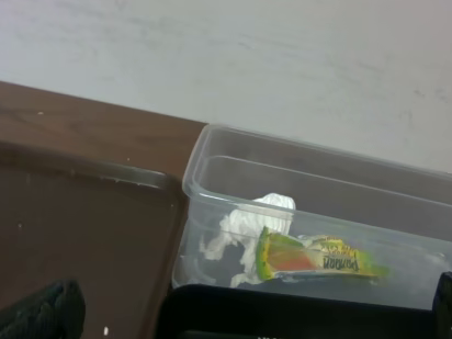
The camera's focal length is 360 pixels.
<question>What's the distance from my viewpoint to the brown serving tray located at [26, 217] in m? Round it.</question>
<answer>Around 0.33 m</answer>
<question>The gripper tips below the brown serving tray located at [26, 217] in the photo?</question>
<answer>Yes</answer>
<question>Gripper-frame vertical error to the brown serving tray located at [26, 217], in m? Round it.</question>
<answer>Down: 0.10 m</answer>
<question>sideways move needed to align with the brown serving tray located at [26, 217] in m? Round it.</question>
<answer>Left: 0.21 m</answer>
